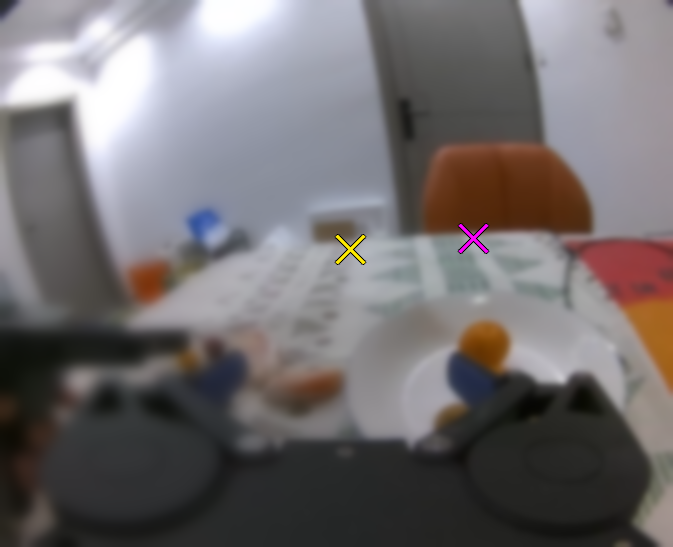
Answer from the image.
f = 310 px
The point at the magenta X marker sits 51.2 cm from the camera.
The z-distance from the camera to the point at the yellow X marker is 56.2 cm.
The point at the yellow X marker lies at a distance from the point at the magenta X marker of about 22.1 cm.
